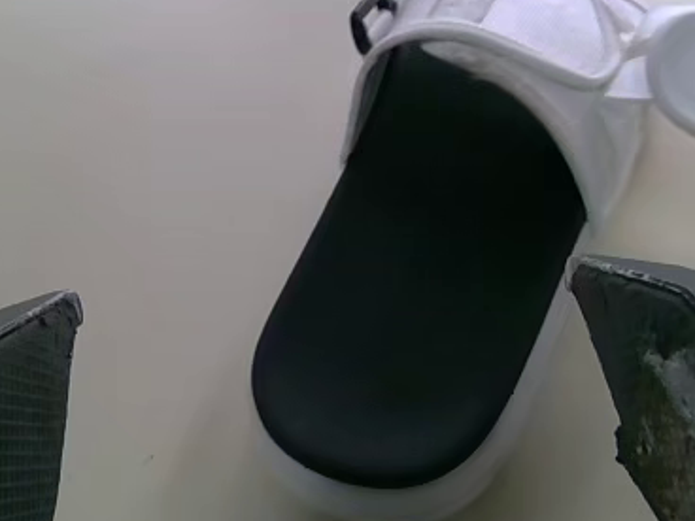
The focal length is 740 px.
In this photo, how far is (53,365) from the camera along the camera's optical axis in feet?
0.30

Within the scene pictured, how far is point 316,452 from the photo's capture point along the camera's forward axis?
0.19 meters

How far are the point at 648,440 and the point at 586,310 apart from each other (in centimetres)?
2.2

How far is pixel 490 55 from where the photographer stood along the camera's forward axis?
0.19m

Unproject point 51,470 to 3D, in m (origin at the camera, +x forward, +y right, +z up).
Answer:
(0.086, -0.036, -0.026)

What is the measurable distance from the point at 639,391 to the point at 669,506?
0.51 inches

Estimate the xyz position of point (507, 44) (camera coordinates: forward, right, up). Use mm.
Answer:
(189, 40, 55)

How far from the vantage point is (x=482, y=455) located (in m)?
0.18

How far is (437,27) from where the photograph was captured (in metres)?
0.20

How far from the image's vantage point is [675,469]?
0.08 meters

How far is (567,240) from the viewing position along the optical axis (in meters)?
0.21

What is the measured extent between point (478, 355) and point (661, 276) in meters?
0.11

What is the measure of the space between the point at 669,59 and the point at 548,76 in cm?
3.8

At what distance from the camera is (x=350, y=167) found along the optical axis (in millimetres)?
230

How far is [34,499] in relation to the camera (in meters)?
0.08

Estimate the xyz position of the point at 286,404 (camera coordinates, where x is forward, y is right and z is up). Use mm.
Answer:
(195, -17, -39)

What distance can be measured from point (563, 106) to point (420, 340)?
7.1 centimetres
